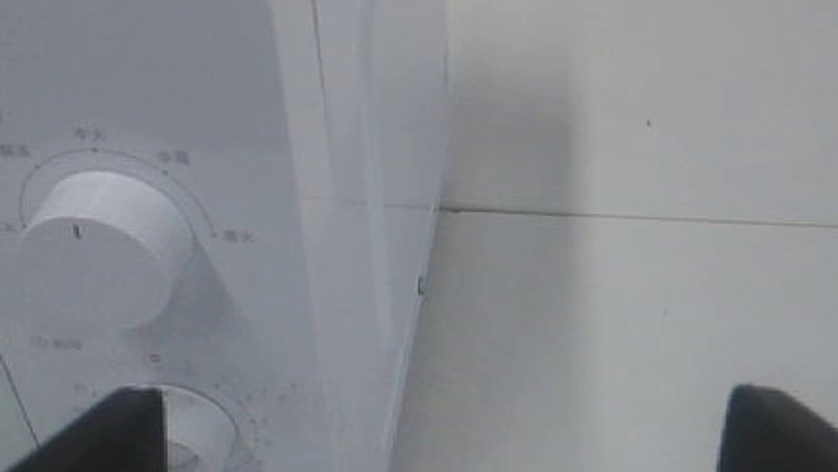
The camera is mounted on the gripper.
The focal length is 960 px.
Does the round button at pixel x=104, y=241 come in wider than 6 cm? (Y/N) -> N
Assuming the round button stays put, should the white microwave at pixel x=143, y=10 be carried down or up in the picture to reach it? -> down
